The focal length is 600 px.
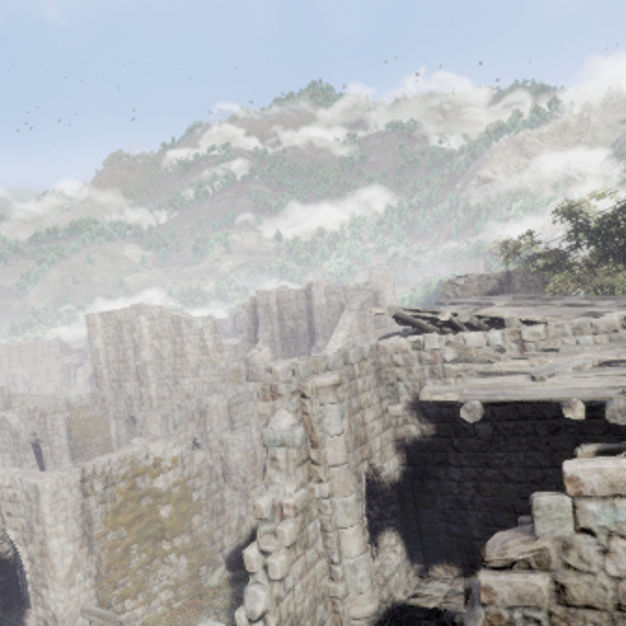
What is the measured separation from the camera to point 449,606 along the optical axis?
53.5 ft

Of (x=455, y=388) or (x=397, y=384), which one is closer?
(x=455, y=388)

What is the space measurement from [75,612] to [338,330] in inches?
919

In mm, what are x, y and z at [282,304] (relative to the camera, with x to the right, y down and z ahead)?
(-2747, -498, 47059)

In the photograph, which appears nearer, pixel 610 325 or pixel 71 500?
pixel 610 325

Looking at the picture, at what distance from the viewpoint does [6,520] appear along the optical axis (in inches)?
724

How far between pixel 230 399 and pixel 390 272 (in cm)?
1568

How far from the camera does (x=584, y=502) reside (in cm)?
721

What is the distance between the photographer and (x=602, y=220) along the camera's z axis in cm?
2777

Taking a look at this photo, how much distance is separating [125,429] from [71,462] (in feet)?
16.7

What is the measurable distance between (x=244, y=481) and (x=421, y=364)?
37.4ft

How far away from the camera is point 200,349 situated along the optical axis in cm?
3930

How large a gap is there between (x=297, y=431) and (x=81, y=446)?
3368 centimetres

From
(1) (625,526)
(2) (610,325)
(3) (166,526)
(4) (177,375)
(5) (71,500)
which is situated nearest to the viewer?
(1) (625,526)

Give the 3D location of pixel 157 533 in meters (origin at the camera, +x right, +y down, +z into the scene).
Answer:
(-5.68, 8.04, 20.73)

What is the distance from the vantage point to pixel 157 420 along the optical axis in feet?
91.9

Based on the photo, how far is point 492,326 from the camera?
65.8 ft

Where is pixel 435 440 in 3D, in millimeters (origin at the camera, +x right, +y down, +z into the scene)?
(3292, 3712, 17948)

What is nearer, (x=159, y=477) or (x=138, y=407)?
(x=159, y=477)

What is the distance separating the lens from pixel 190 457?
22960mm

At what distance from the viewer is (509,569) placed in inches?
300

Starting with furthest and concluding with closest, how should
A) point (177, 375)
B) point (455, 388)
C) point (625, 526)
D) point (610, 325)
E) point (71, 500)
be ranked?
point (177, 375) > point (71, 500) > point (610, 325) > point (455, 388) > point (625, 526)

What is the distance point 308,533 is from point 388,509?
5.20m
